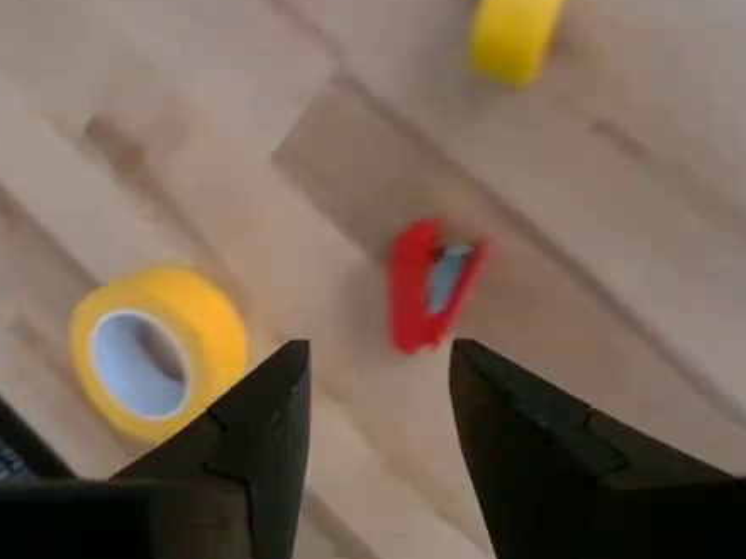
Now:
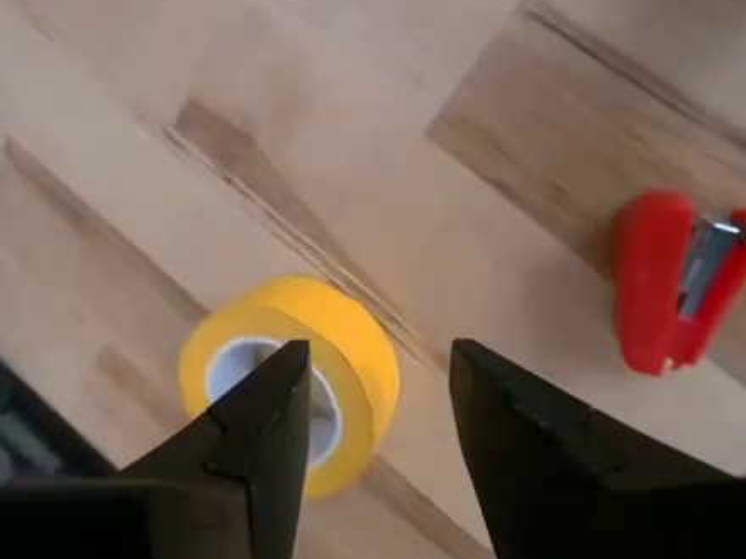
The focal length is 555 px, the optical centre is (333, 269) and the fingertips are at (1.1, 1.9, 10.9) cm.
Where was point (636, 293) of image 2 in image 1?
[398, 292]
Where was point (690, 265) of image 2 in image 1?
[439, 274]
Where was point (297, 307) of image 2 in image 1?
[167, 289]
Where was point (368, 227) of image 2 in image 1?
[228, 230]
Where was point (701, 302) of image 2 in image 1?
[445, 300]
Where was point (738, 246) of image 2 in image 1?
[469, 261]
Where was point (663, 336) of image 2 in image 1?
[418, 325]
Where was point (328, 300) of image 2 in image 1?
[193, 286]
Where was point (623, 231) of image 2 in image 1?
[399, 247]
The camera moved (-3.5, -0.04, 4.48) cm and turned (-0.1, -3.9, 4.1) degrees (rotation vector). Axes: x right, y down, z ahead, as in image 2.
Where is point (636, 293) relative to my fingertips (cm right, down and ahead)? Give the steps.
Match in image 1: (398, 292)
Lens distortion: small
With the camera's turn undone = (398, 292) rotated by (0.1, 3.9, -4.1) degrees = (438, 285)
Shift in x = 438 - 636 = -198 px
Pixels from centre = 438 - 333 = 105 px
Depth = (focal length * move right - pixels from centre * move ahead) / shift = (555 * (-3.5) - 105 * 4.48) / (-198) = (-1942.5 - 470.4) / (-198) = -2412.9 / (-198) = 12.2 cm
Right of the camera = (x - centre x) * depth / focal length = (636 - 333) * 12.2 / 555 = 6.7 cm
Down from the camera = (y - centre y) * depth / focal length = (293 - 269) * 12.2 / 555 = 0.5 cm
Offset = (right, down, depth) - fingertips = (6.7, 0.5, 12.2) - (1.1, 1.9, 10.9) = (5.6, -1.4, 1.3) cm
Is that point where the fingertips would close? no
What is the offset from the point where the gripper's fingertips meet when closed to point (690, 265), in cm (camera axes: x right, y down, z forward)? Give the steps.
Match in image 1: (439, 274)
Lens distortion: small
With the camera's turn undone = (439, 274) rotated by (0.1, 3.9, -4.1) degrees = (479, 264)
Shift in x = 479 - 690 = -211 px
Pixels from centre = 479 - 333 = 146 px
Depth = (focal length * move right - pixels from centre * move ahead) / shift = (555 * (-3.5) - 146 * 4.48) / (-211) = (-1942.5 - 654.08) / (-211) = -2596.58 / (-211) = 12.3 cm
Right of the camera = (x - centre x) * depth / focal length = (690 - 333) * 12.3 / 555 = 7.9 cm
Down from the camera = (y - centre y) * depth / focal length = (265 - 269) * 12.3 / 555 = -0.1 cm
Offset = (right, down, depth) - fingertips = (7.9, -0.1, 12.3) - (1.1, 1.9, 10.9) = (6.8, -2.0, 1.4) cm
Is that point where the fingertips would close? no
